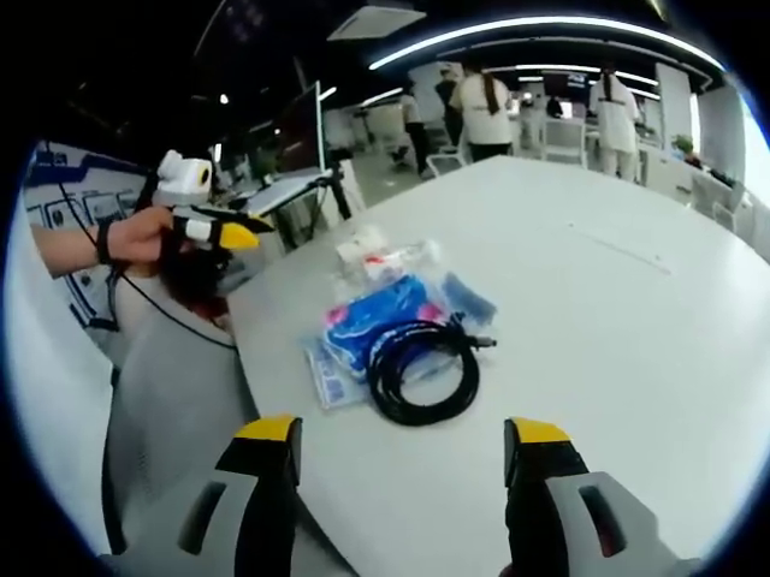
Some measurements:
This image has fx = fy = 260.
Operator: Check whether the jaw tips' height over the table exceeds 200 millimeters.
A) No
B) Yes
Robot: A)
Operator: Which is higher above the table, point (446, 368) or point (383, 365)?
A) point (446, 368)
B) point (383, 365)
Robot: B)
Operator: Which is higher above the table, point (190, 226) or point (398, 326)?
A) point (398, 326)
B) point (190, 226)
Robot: B)
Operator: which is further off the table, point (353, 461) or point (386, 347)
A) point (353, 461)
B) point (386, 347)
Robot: B)
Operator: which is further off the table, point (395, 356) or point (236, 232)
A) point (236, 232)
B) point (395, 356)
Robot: A)
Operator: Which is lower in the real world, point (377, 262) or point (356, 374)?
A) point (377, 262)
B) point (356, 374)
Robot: B)
